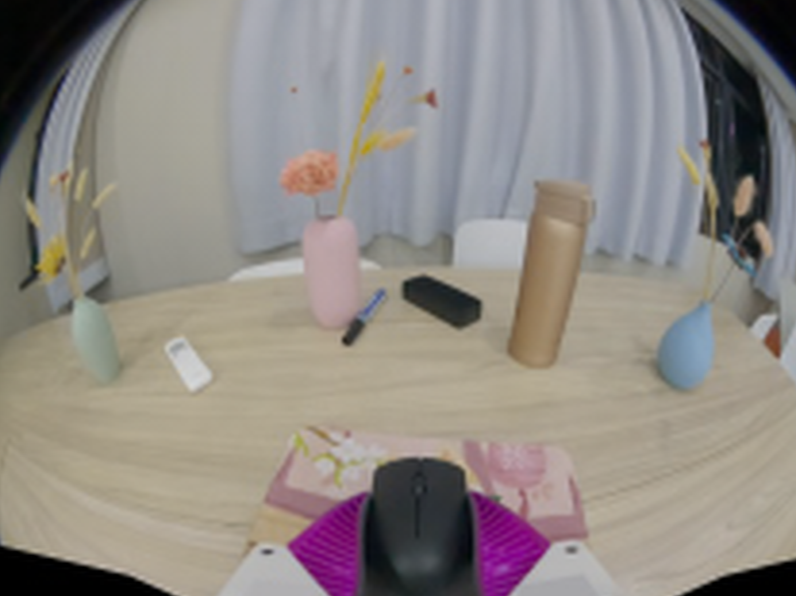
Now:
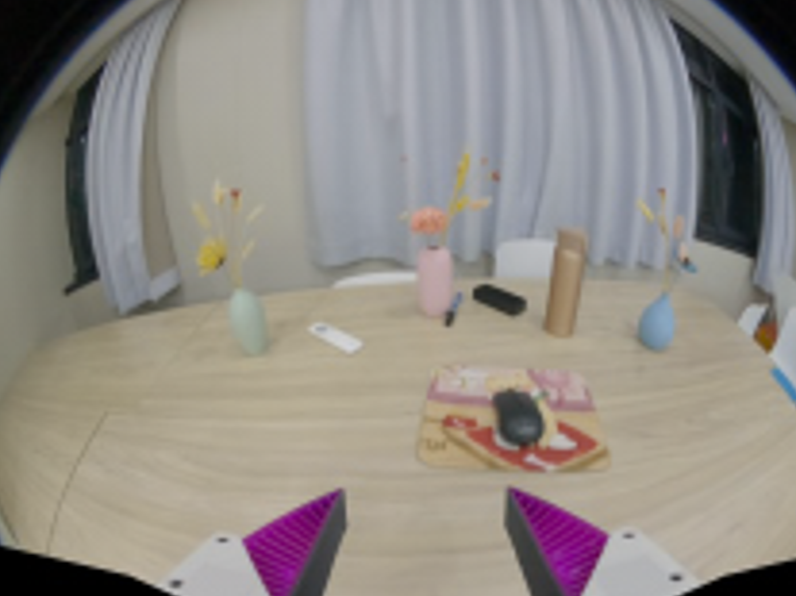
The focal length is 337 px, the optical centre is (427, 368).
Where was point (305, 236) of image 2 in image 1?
[227, 217]
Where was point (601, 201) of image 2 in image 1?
[595, 178]
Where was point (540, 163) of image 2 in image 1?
[519, 126]
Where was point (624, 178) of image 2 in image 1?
[623, 154]
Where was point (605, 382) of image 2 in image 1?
[609, 464]
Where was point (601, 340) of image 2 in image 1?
[601, 373]
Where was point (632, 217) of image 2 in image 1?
[631, 200]
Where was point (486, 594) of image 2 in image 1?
out of view
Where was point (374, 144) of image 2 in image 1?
[308, 102]
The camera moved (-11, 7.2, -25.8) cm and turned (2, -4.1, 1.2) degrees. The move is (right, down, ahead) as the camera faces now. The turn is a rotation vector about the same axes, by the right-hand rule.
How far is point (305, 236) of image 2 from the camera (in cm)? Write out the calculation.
In image 1: (227, 217)
Lens distortion: too large to triangulate
Estimated depth ≈ 116.2 cm
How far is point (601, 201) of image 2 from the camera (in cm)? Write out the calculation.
In image 1: (595, 178)
Lens distortion: too large to triangulate
Estimated depth ≈ 109.0 cm
